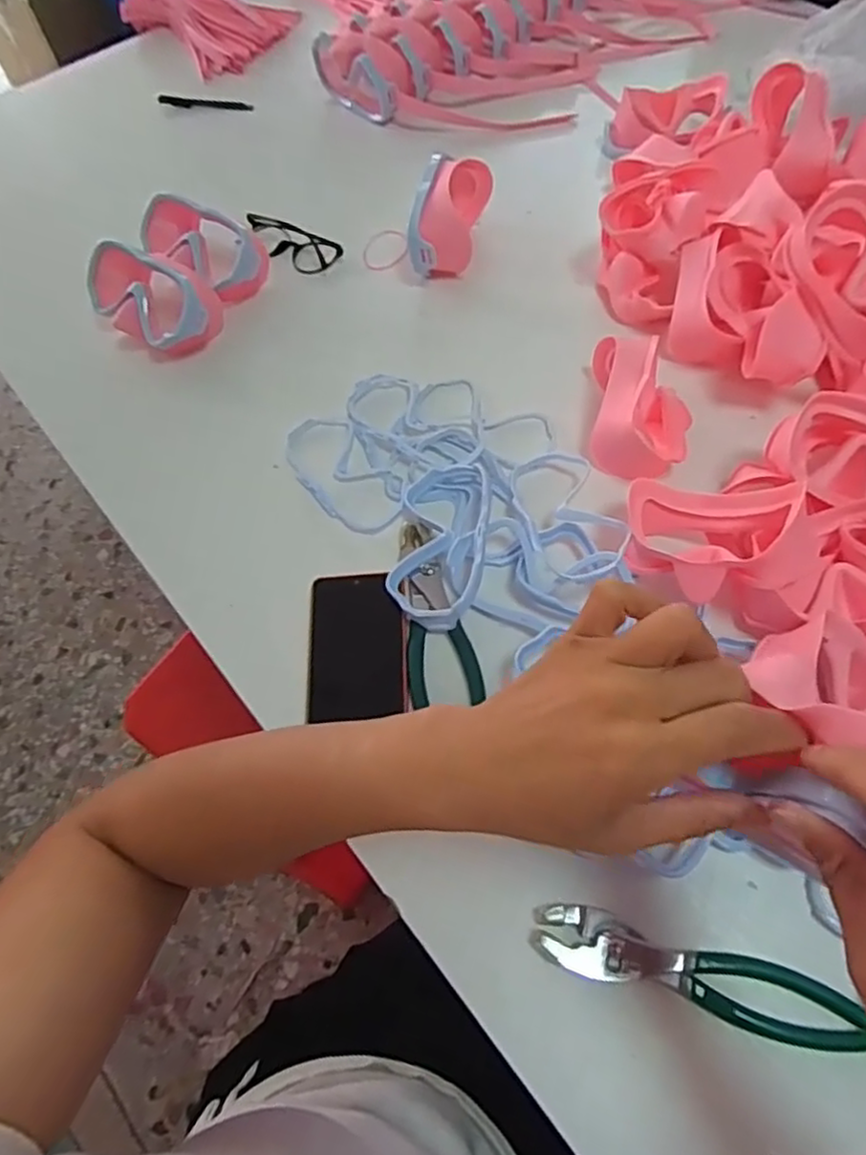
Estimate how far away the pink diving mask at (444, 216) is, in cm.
72.0
